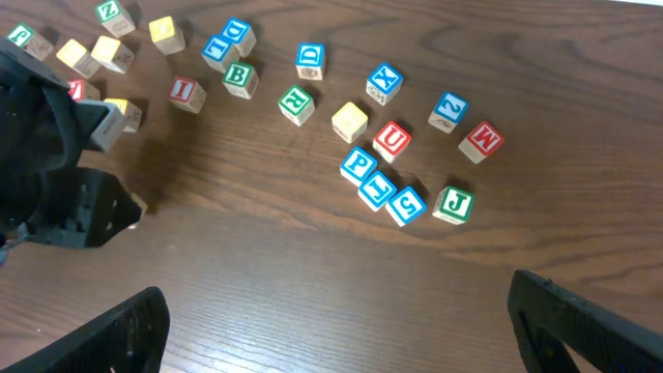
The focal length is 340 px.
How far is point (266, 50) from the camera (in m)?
0.436
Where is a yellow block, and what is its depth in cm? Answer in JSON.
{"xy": [162, 26], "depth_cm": 41.9}
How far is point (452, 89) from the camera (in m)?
0.406
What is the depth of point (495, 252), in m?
0.363
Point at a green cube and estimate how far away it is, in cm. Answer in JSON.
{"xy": [452, 210], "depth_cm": 34.6}
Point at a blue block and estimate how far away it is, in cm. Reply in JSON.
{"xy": [385, 78], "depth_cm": 38.2}
